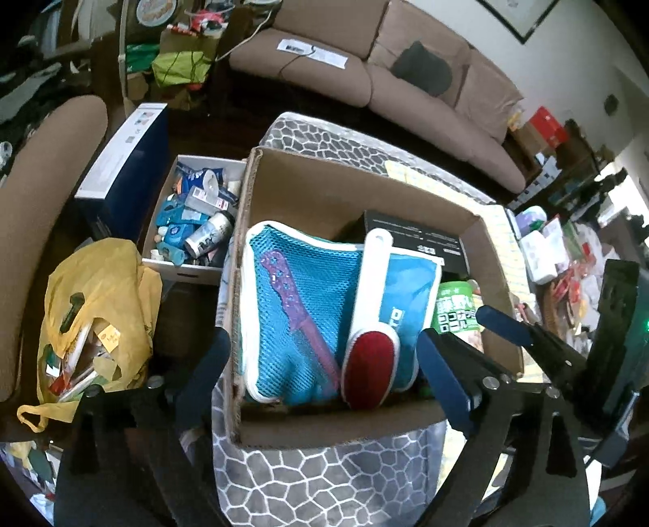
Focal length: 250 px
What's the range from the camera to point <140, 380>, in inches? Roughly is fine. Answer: 13 in
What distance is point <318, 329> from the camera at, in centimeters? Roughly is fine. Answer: 25 cm
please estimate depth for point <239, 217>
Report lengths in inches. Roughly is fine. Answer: 7 in
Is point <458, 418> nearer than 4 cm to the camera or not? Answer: No
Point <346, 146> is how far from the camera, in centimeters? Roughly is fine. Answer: 52 cm
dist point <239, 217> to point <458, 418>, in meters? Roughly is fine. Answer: 0.18 m
